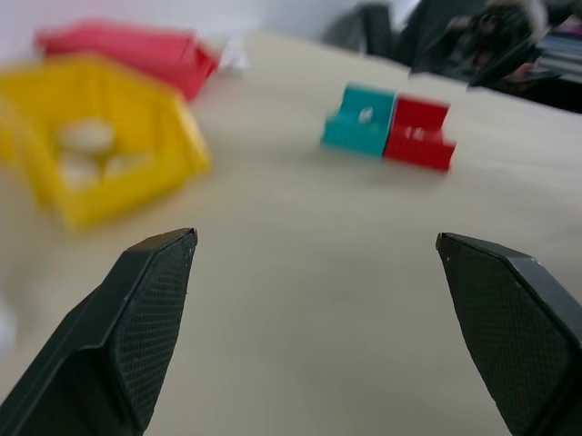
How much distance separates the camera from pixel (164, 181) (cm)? Roughly 27.2 centimeters.
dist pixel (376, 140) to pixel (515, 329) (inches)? Roughly 13.9 inches.
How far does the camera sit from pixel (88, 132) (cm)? Roughly 33.9 centimeters.
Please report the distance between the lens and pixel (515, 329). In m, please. Roughly 0.067 meters.
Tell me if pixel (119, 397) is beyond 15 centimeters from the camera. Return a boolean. False
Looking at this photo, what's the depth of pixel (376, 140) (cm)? Roughly 39.8 centimeters.
